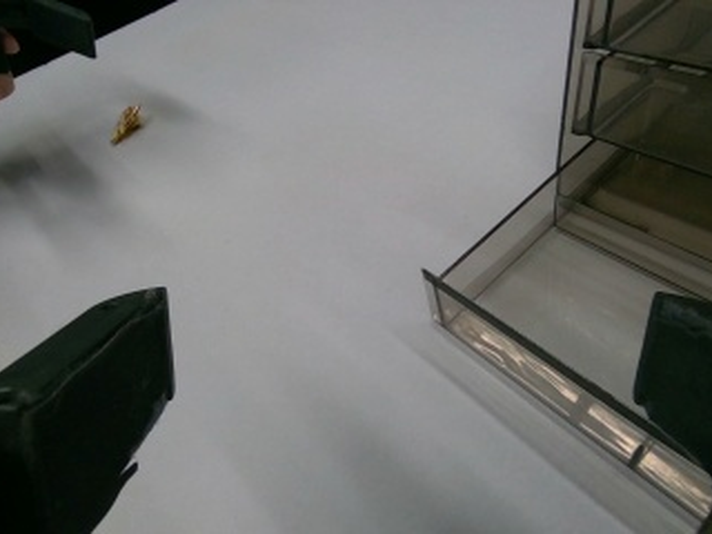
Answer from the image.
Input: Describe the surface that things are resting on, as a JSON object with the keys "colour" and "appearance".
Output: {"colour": "white or pale grey", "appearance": "flat, smooth and plain, with soft shadows"}
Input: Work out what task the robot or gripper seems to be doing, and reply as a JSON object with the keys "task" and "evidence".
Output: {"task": "possibly putting a small item into a drawer, or opening or closing the drawer", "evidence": "the gripper is open near a pulled-out, empty-looking clear drawer, and a small gold object lies outside it"}
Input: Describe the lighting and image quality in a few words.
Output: Dim, soft shadows, slightly grainy and blurry
Input: does point (25, 239) sit closer to the lens than the small gold trinket @ (127, 123) does
(yes/no)
Output: Yes
